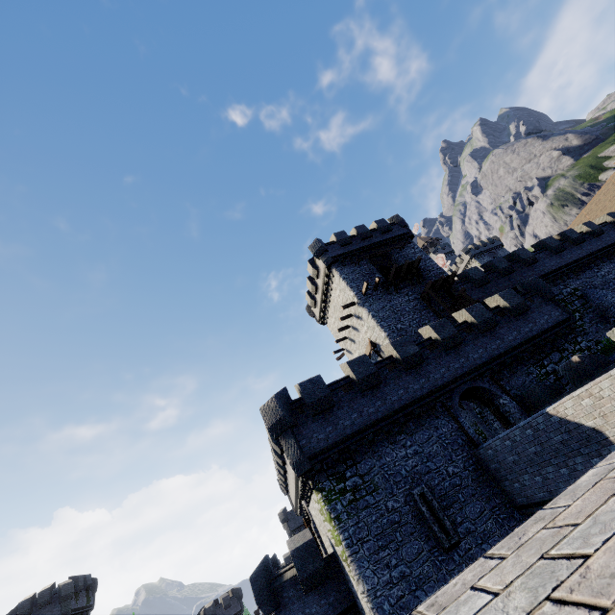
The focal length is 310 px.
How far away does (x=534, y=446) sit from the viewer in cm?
1181

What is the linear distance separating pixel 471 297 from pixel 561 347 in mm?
6967

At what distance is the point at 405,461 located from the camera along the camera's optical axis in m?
15.1

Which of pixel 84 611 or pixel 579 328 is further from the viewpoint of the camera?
pixel 84 611

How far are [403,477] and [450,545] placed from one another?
2.96m

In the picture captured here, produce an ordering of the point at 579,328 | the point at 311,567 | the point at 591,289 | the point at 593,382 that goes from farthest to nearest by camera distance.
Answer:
the point at 591,289 > the point at 579,328 > the point at 311,567 > the point at 593,382

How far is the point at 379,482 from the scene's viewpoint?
47.6ft

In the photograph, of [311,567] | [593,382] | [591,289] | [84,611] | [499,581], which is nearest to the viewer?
[499,581]

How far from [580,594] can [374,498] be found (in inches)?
625

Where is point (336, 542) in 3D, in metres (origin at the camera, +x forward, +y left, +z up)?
(13.77, -1.31, -10.52)

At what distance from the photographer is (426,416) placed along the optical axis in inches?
652

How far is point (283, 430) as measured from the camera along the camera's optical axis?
15.4 meters

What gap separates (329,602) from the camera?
1469 cm

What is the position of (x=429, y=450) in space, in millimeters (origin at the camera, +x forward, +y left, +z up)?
(15500, -6127, -7193)

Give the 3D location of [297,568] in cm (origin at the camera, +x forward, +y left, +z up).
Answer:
(1503, 49, -1275)

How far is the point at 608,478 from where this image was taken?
4.17 feet

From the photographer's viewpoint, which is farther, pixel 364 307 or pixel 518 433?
pixel 364 307

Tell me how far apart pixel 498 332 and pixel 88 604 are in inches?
2530

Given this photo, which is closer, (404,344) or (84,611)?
(404,344)

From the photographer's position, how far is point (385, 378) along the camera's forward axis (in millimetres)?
17359

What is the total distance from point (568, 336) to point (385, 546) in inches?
689

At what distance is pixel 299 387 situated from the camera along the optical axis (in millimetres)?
16344

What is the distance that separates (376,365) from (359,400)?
242 cm
